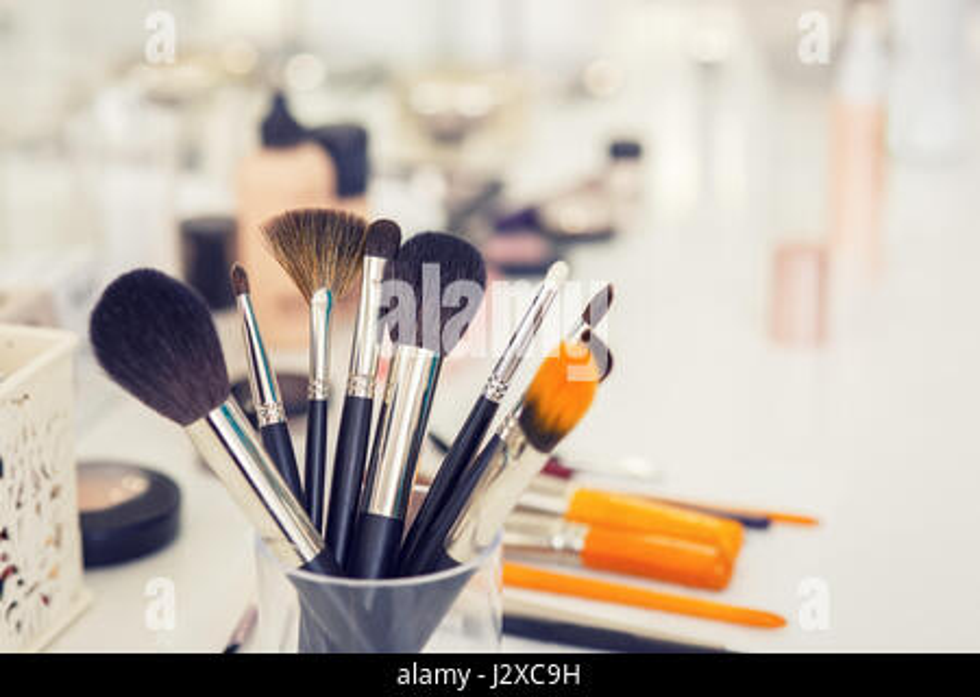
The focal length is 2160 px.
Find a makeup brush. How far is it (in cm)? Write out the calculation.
Position in the image: (410, 382)
Opposite edges: (366, 573), (449, 238)
Span in pixels = √((449 − 366)² + (573 − 238)²) = 345 px
Physical span ≈ 11.4 cm
Depth = focal length × physical span / span in pixels = 2160 × 11.4 / 345 = 71.4 cm
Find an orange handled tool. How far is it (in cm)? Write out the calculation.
Position in the image: (634, 597)
Opposite edges: (504, 573), (785, 624)
Span in pixels = √((785 − 504)² + (624 − 573)²) = 286 px
Physical span ≈ 11.6 cm
Depth = focal length × physical span / span in pixels = 2160 × 11.6 / 286 = 87.6 cm
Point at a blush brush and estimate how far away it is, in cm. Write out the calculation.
Position in the image: (358, 386)
Opposite edges: (340, 560), (384, 221)
Span in pixels = √((384 − 340)² + (560 − 221)²) = 342 px
Physical span ≈ 11.5 cm
Depth = focal length × physical span / span in pixels = 2160 × 11.5 / 342 = 72.6 cm
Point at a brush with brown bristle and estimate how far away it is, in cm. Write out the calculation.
Position in the image: (323, 286)
Opposite edges: (316, 528), (319, 210)
Span in pixels = √((319 − 316)² + (528 − 210)²) = 318 px
Physical span ≈ 10.8 cm
Depth = focal length × physical span / span in pixels = 2160 × 10.8 / 318 = 73.4 cm
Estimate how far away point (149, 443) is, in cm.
104.0
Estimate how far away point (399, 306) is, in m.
0.72
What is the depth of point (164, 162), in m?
1.18
